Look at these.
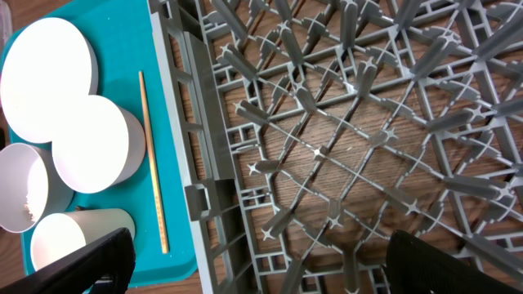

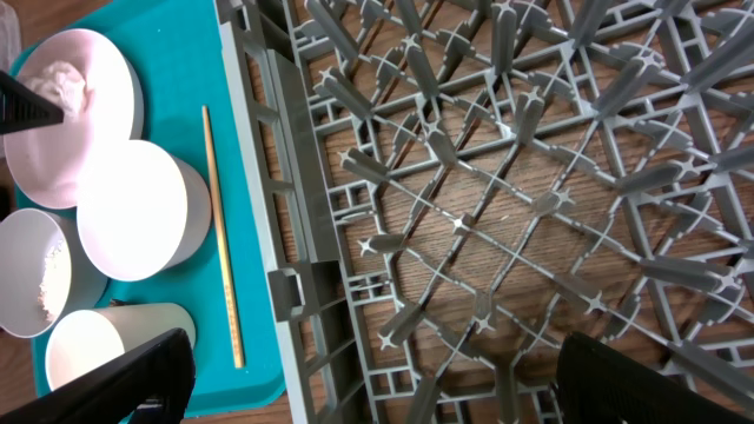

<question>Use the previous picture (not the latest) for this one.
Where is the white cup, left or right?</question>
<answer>Left</answer>
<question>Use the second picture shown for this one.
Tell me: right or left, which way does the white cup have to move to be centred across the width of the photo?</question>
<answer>Right</answer>
